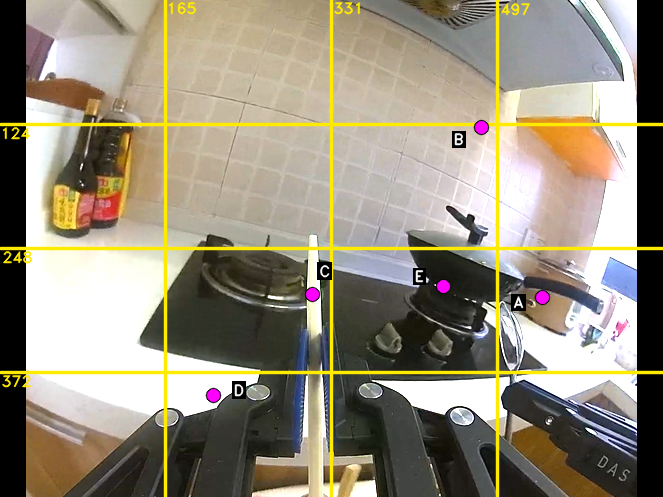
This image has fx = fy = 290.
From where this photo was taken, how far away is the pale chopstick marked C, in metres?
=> 0.14 m
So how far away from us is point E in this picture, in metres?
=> 0.57 m
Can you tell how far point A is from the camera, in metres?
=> 0.86 m
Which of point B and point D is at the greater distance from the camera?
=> point B
